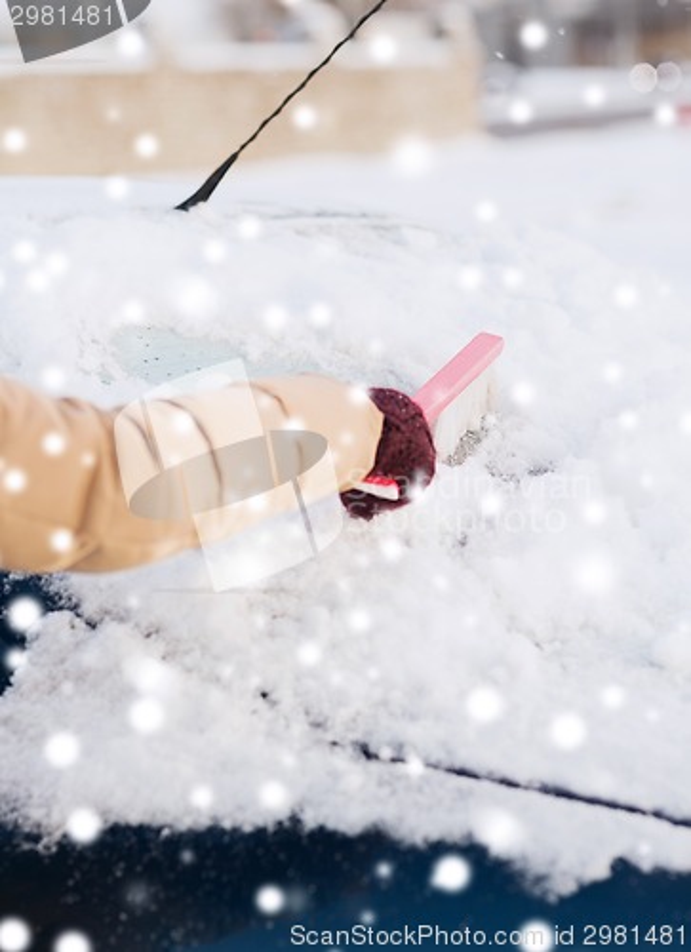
1. Length of the straight line joining the maroon glove located at <396, 456> and the pink ice scraper located at <452, 402>?
It's about 0.18 meters.
2. How much distance separates the camera from the maroon glove?
Somewhere near 1.39 meters.
